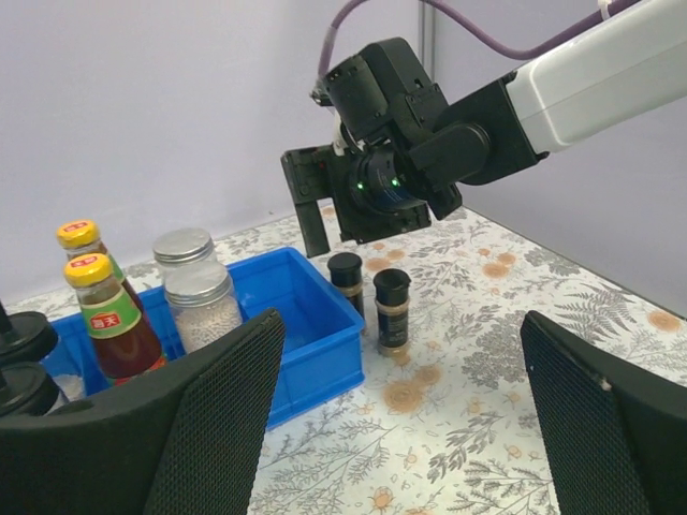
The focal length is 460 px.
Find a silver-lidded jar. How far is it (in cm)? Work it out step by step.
Location: (183, 247)
Edge pixels: (156, 260), (212, 239)
Size in pixels = √((212 − 156)² + (260 − 239)²) = 60 px
True size ≈ 5.7 cm
Depth = focal length × true size / size in pixels = 460 × 5.7 / 60 = 43.7 cm
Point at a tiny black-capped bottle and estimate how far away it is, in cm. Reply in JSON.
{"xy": [391, 279], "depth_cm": 51.3}
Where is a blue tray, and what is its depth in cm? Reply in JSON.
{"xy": [280, 283], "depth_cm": 61.6}
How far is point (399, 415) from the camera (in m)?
0.484
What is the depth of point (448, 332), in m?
0.594
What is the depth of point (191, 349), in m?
0.438
